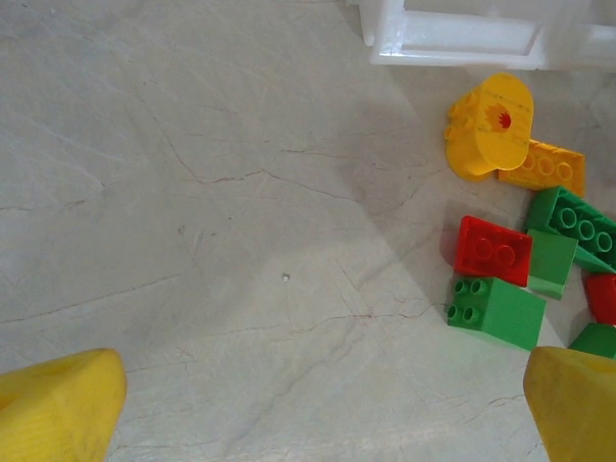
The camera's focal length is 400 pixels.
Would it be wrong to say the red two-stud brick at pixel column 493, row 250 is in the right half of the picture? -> No.
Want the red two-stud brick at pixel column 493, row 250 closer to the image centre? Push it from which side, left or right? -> Right.
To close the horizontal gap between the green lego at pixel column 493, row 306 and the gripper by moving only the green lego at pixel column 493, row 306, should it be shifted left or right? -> Left.
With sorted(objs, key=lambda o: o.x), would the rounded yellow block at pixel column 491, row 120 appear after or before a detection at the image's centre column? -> After.
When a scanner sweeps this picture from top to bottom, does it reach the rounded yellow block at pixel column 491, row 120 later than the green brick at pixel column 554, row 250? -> No.
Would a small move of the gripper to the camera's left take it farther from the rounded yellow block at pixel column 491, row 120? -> Yes.
